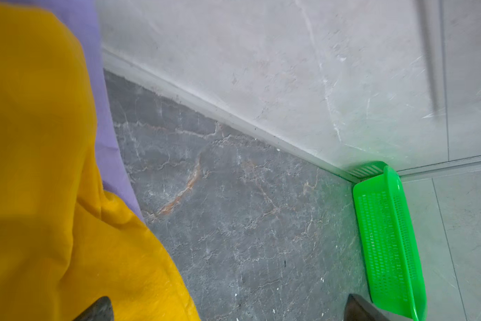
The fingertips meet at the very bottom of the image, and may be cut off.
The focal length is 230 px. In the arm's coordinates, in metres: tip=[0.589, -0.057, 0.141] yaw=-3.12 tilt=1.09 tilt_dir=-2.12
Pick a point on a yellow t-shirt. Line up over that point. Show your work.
Yellow t-shirt: at (17, 243)
Where the gripper would land: (162, 303)
Gap right in the image ≈ -0.066 m
Gap up in the image ≈ 0.024 m
Image right, in the arm's axes = (cos(yaw), sin(yaw)) = (cos(-3.12), sin(-3.12)) = (-1.000, -0.022)
Image up, in the arm's axes = (-sin(yaw), cos(yaw)) = (0.022, -1.000)
Move = gap right × image right + gap up × image up = -0.066 × (-1.000, -0.022) + 0.024 × (0.022, -1.000) = (0.067, -0.023) m
Goal = tip + move = (0.589, -0.057) + (0.067, -0.023) = (0.656, -0.080) m
Length of the move = √(0.067² + (-0.023)²) = 0.071 m
Lined up before moving (within 0.02 m)? 0.071 ≥ 0.02, so no
